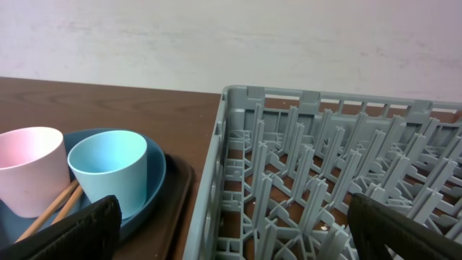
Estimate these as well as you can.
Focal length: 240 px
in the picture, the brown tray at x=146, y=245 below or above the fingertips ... below
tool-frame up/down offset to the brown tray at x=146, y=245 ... 5.6 inches down
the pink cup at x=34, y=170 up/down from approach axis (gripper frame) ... 2.4 inches down
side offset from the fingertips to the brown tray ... 3.4 inches left
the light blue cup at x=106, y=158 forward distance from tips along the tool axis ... 6.5 inches
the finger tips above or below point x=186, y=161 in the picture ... below
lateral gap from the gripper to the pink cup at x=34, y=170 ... 7.5 inches left
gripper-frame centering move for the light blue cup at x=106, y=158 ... 5.8 inches left; 3.0 inches down
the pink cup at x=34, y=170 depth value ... 8.9 inches
